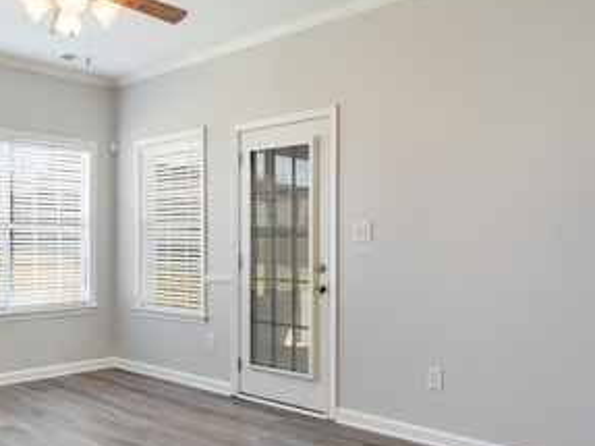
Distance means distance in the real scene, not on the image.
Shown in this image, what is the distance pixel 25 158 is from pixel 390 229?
3.22 m

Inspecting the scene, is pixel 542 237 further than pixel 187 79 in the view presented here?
No

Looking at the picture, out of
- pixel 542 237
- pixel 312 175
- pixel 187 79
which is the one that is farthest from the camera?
pixel 187 79

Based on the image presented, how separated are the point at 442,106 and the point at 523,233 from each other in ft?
2.91

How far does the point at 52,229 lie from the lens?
17.8 feet

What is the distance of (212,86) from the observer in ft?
16.9

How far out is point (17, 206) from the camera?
16.9ft

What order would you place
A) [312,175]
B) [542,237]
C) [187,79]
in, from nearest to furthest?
[542,237] < [312,175] < [187,79]

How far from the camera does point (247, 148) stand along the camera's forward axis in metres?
4.93

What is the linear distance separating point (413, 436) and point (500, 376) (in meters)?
0.68

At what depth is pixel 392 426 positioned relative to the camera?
163 inches

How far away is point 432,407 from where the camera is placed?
400 centimetres

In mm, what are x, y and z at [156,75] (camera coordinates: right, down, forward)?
(-1315, -1359, 5580)

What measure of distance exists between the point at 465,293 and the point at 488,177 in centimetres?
68

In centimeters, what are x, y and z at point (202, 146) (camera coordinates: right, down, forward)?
(-83, -65, 521)

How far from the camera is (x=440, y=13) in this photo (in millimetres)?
3989

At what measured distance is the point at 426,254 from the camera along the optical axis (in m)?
4.04

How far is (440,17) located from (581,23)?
77 centimetres

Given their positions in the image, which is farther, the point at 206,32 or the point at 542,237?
the point at 206,32

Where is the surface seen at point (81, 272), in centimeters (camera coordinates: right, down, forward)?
(-207, 48, 568)

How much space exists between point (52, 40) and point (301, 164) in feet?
7.20

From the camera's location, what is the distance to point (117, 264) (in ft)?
19.4
